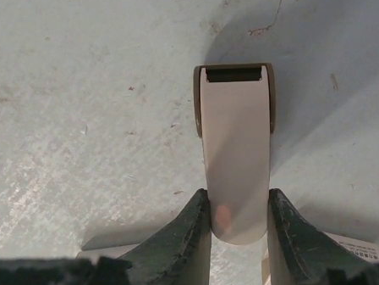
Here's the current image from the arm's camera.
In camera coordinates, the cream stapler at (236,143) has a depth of 4.9 in.
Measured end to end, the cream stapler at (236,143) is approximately 2.6 in.
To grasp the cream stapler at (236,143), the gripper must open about 0.9 in.
